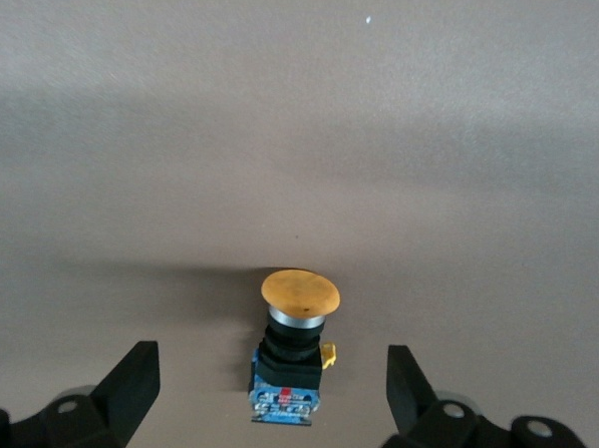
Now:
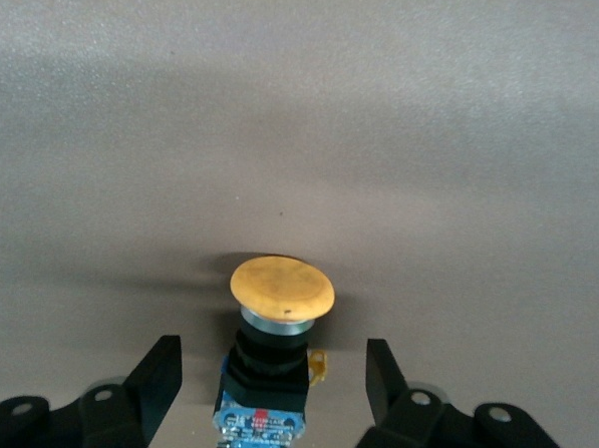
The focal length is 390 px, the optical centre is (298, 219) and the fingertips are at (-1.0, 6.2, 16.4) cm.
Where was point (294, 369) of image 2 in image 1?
[311, 355]
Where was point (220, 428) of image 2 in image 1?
[253, 404]
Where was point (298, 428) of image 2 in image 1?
[314, 403]
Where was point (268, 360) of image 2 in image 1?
[291, 348]
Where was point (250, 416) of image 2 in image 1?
[277, 393]
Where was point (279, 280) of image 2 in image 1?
[298, 287]
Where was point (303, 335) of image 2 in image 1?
[319, 327]
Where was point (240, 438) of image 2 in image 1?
[269, 412]
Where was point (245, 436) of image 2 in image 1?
[273, 410]
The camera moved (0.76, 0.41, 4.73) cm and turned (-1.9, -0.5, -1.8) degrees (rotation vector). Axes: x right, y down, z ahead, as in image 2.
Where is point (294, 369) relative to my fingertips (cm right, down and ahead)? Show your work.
Same point in image 1: (311, 355)
Lens distortion: small
With the camera's turn undone = (311, 355) rotated by (1.9, 0.5, 1.8) degrees = (310, 341)
Shift in y = 341 - 369 = -28 px
Pixels from centre = 341 - 219 = 122 px
Depth = (focal length × move down - pixels from centre × move ahead) / shift = (390 × 0.41 - 122 × 4.73) / (-28) = (159.9 - 577.06) / (-28) = -417.16 / (-28) = 14.9 cm
Right of the camera = (x - centre x) × depth / focal length = (294 - 298) × 14.9 / 390 = -0.2 cm
Down from the camera = (y - centre y) × depth / focal length = (369 - 219) × 14.9 / 390 = 5.7 cm
From the fingertips = (right, down, depth) - fingertips = (-0.2, 5.7, 14.9) - (-1.0, 6.2, 16.4) = (0.8, -0.5, -1.5) cm
Between the fingers? yes
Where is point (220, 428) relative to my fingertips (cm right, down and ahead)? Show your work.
Same point in image 1: (253, 404)
Lens distortion: small
With the camera's turn undone = (253, 404) rotated by (1.9, 0.5, 1.8) degrees = (252, 387)
Shift in y = 387 - 428 = -41 px
Pixels from centre = 387 - 219 = 168 px
Depth = (focal length × move down - pixels from centre × move ahead) / shift = (390 × 0.41 - 168 × 4.73) / (-41) = (159.9 - 794.64) / (-41) = -634.74 / (-41) = 15.5 cm
Right of the camera = (x - centre x) × depth / focal length = (220 - 298) × 15.5 / 390 = -3.1 cm
Down from the camera = (y - centre y) × depth / focal length = (428 - 219) × 15.5 / 390 = 8.3 cm
From the fingertips = (right, down, depth) - fingertips = (-3.1, 8.3, 15.5) - (-1.0, 6.2, 16.4) = (-2.1, 2.1, -0.9) cm
Between the fingers? no
